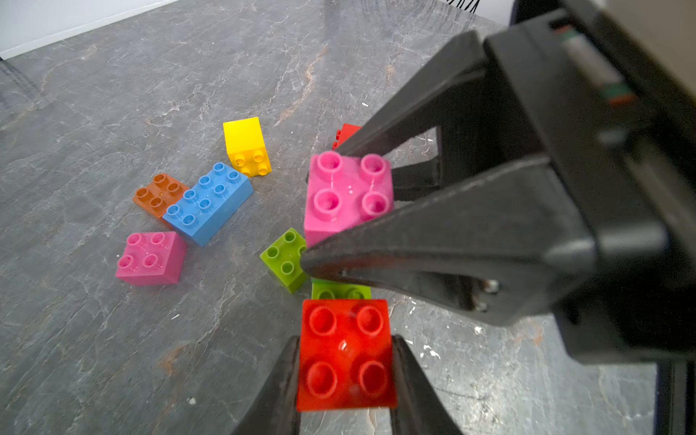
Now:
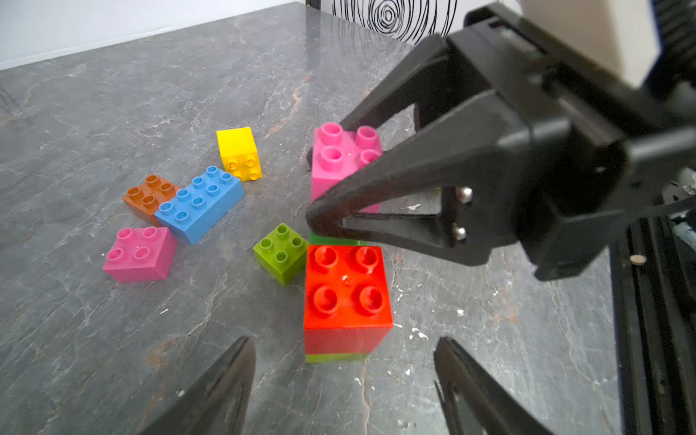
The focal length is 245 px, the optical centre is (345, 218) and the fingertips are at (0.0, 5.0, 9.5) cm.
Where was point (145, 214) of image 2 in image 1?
[154, 216]
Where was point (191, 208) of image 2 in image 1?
[198, 211]
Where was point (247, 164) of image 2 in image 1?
[255, 160]
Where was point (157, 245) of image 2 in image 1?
[166, 251]
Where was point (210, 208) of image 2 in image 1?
[217, 210]
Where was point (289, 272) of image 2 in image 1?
[295, 283]
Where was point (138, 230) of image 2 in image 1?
[147, 235]
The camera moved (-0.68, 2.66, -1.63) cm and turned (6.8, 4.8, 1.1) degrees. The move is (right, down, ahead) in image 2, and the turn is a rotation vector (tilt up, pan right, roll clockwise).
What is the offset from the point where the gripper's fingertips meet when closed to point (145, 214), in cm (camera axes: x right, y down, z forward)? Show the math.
Match in image 1: (154, 216)
Lens distortion: small
With the camera's turn undone = (154, 216) rotated by (-6.8, -4.8, -1.1) degrees = (117, 250)
Disparity in y = 250 - 214 = 36 px
Pixels from centre = 250 - 218 = 32 px
Depth = (focal length * move down - pixels from centre * move ahead) / disparity = (245 * 2.66 - 32 * (-1.63)) / 36 = (651.7 - (-52.16)) / 36 = 703.86 / 36 = 19.6 cm
Right of the camera = (x - centre x) * depth / focal length = (145 - 345) * 19.6 / 245 = -16.0 cm
Down from the camera = (y - centre y) * depth / focal length = (214 - 218) * 19.6 / 245 = -0.3 cm
Offset = (right, down, depth) - fingertips = (-16.0, -0.3, 19.6) - (0.0, 5.0, 9.5) = (-16.0, -5.3, 10.1) cm
If I closed now, would that point be between the fingertips? no
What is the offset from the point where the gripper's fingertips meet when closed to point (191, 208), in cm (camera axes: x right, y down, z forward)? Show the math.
Match in image 1: (198, 211)
Lens distortion: small
With the camera's turn undone = (198, 211) rotated by (-6.8, -4.8, -1.1) degrees = (168, 244)
Disparity in y = 244 - 208 = 36 px
Pixels from centre = 244 - 218 = 26 px
Depth = (focal length * move down - pixels from centre * move ahead) / disparity = (245 * 2.66 - 26 * (-1.63)) / 36 = (651.7 - (-42.38)) / 36 = 694.08 / 36 = 19.3 cm
Right of the camera = (x - centre x) * depth / focal length = (191 - 345) * 19.3 / 245 = -12.1 cm
Down from the camera = (y - centre y) * depth / focal length = (208 - 218) * 19.3 / 245 = -0.8 cm
Offset = (right, down, depth) - fingertips = (-12.1, -0.8, 19.3) - (0.0, 5.0, 9.5) = (-12.1, -5.8, 9.8) cm
If I closed now, would that point be between the fingertips? no
